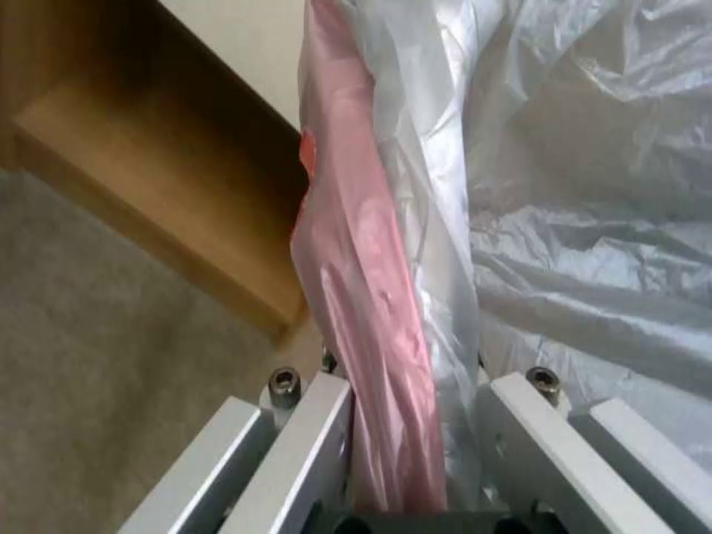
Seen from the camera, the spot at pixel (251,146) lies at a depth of 0.615 metres.
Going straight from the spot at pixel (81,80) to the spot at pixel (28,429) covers 0.321 metres.
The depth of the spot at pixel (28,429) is 0.362 metres.
